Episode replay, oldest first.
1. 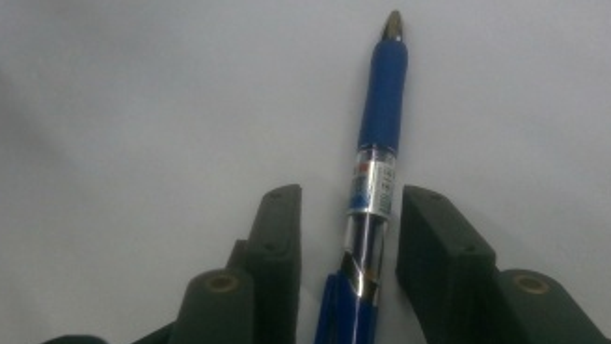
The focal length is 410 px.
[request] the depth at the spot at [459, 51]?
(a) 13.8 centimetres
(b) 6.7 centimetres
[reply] a
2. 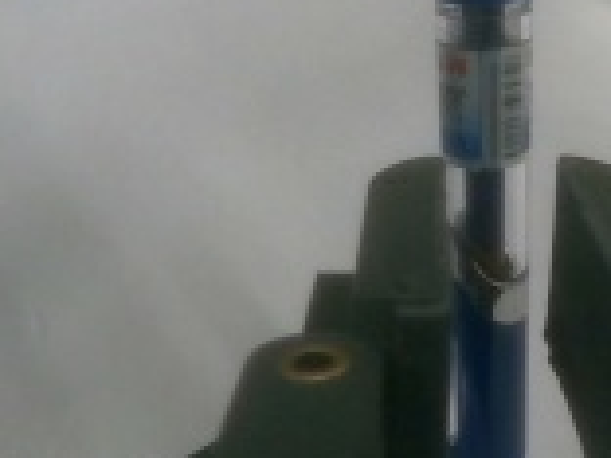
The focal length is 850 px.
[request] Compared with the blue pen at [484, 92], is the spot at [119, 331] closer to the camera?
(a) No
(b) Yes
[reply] a
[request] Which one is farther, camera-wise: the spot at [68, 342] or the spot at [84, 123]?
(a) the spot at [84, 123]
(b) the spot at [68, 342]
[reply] a
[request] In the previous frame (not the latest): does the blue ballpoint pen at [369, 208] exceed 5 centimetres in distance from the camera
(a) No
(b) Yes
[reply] b
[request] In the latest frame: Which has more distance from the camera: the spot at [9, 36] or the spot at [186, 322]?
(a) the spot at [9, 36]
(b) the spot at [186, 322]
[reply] a
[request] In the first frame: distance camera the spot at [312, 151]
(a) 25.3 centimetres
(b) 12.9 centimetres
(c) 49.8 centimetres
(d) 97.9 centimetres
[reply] b
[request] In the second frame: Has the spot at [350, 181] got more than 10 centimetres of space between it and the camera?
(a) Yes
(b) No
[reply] a
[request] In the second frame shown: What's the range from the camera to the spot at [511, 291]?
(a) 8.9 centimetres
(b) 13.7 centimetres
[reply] a
